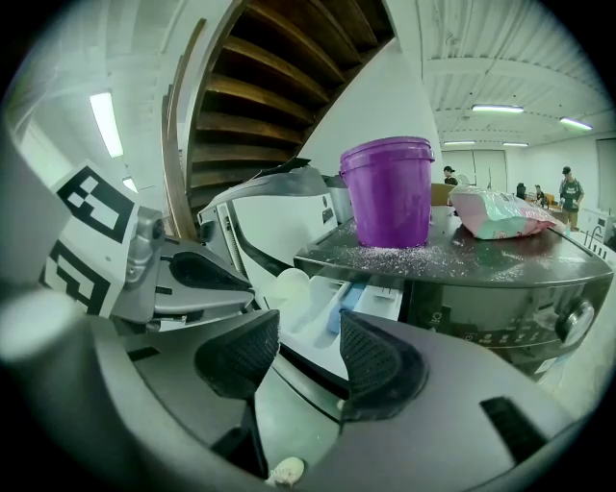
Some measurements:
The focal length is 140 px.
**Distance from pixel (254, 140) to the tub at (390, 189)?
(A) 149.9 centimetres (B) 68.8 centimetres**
(A)

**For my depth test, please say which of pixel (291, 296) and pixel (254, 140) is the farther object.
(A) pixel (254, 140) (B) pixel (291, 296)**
(A)

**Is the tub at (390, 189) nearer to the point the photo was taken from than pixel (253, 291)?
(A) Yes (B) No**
(B)

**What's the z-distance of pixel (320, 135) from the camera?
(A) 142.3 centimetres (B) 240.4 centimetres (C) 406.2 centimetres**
(A)

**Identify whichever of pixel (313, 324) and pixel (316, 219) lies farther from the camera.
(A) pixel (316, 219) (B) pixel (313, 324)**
(A)

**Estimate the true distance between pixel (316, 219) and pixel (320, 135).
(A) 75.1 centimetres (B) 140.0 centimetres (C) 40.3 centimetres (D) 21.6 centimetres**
(B)

